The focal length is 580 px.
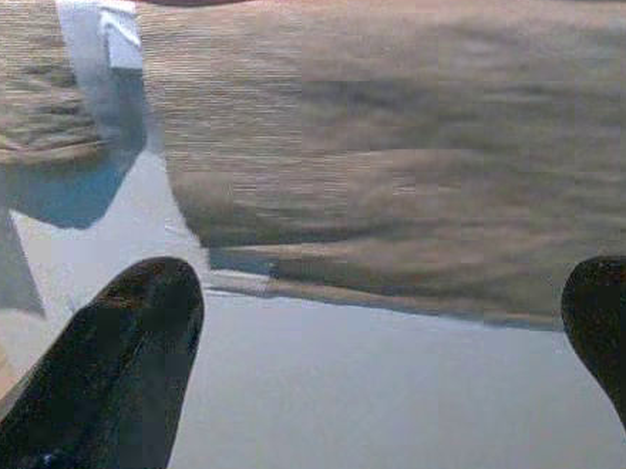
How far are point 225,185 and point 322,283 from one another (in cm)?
9.6

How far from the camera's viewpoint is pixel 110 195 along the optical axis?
386mm

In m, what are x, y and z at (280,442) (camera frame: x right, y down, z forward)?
(-0.027, 0.180, 0.493)

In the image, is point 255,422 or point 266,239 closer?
point 266,239

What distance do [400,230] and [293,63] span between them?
112mm

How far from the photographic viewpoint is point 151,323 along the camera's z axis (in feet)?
0.257

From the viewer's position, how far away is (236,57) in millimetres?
292

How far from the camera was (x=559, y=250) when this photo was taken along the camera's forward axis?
31.1 cm

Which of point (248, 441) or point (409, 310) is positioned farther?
point (248, 441)

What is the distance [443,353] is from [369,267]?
0.307 feet

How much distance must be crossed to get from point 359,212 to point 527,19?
0.133 meters

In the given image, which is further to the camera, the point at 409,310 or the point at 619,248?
the point at 409,310

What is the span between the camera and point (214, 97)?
303mm

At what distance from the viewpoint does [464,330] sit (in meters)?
0.376

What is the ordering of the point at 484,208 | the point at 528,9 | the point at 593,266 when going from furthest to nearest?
the point at 484,208 → the point at 528,9 → the point at 593,266

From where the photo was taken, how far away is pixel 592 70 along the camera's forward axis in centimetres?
25.4

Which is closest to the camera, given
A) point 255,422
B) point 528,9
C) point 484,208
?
point 528,9

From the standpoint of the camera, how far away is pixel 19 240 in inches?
17.03

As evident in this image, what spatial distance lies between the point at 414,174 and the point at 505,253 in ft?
0.239

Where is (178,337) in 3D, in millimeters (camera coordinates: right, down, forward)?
(-20, 16, 88)

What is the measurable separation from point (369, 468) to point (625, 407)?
436 mm

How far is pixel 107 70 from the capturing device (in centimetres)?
31.6

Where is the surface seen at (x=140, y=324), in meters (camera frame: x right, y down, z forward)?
(-0.023, 0.012, 0.076)
